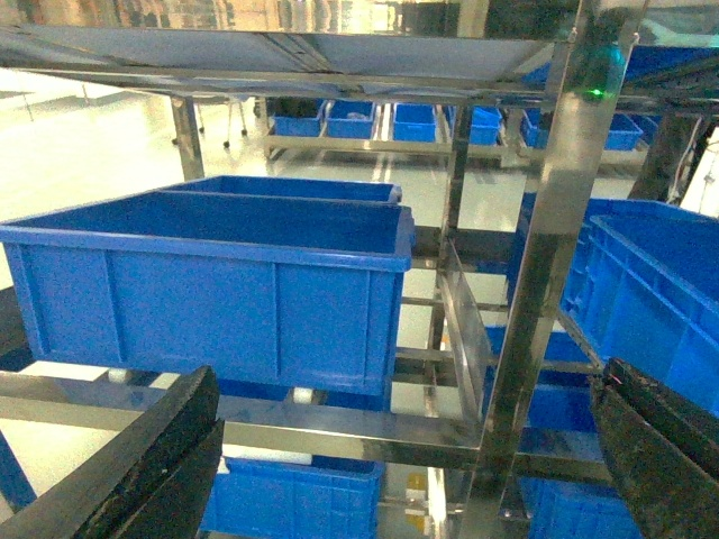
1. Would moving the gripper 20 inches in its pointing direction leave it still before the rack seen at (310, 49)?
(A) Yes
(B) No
B
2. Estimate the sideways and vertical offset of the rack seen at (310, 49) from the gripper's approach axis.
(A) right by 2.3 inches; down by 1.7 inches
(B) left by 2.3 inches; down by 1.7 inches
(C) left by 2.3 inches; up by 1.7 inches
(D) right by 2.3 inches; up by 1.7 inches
C
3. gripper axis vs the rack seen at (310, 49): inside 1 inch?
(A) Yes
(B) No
B
